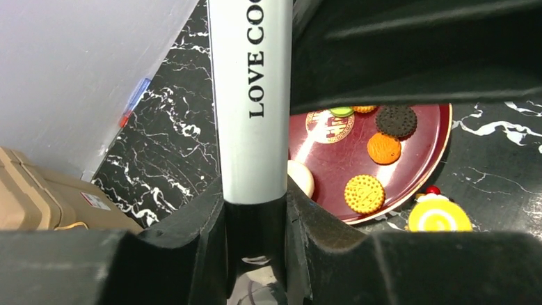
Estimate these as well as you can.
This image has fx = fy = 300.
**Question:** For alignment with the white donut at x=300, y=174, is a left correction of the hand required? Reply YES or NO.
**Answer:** NO

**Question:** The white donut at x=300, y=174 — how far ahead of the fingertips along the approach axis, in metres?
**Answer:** approximately 0.139 metres

